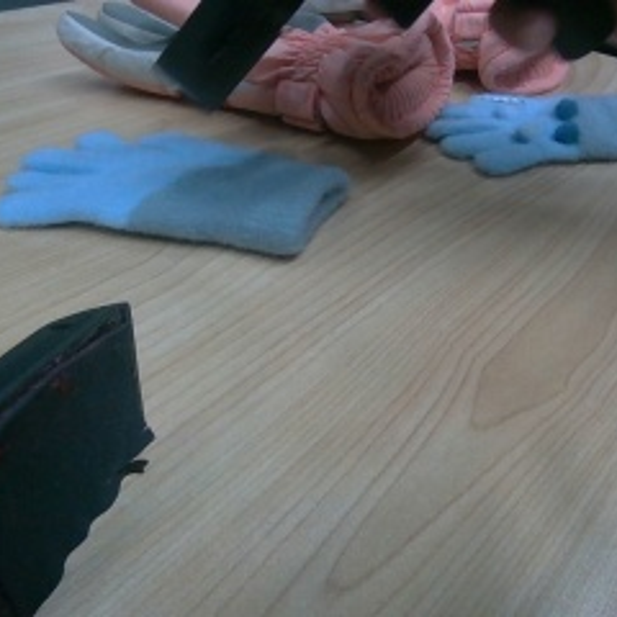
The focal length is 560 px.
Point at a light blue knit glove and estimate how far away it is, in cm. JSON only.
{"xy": [181, 186], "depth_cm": 21.8}
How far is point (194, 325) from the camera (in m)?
0.178
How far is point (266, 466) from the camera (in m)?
0.141
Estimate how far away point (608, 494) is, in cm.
14.1
